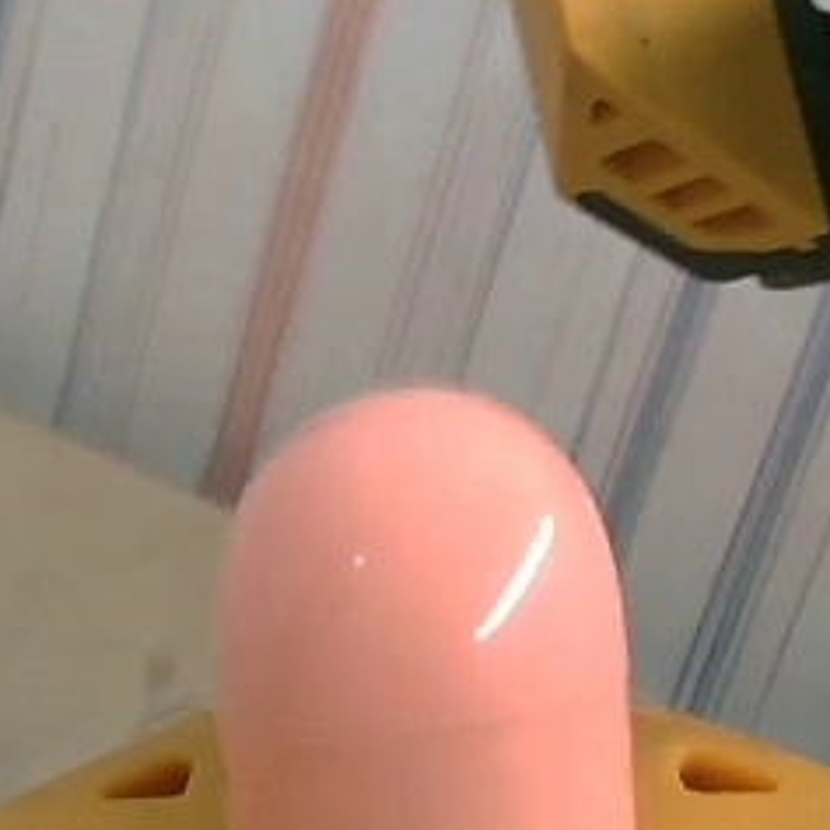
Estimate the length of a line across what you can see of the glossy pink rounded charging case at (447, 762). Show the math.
Actual size: about 2.0 cm
Opposite edges: (224, 774), (633, 753)
Apparent size = sqrt((633 - 224)^2 + (774 - 753)^2) = 410 px
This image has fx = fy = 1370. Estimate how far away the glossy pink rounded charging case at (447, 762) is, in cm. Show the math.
Distance from the camera = focal length * actual size / apparent size = 1370 * 2.0 / 410 = 6.7 cm
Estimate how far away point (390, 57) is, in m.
0.75
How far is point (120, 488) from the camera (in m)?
0.73
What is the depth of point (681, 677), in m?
0.74
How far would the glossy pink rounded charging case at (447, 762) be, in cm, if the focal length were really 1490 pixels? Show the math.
Distance from the camera = focal length * actual size / apparent size = 1490 * 2.0 / 410 = 7.3 cm
